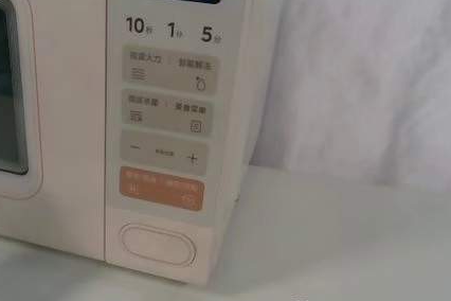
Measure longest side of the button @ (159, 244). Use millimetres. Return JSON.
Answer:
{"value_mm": 55}
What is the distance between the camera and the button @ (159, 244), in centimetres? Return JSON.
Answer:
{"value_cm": 29.8}
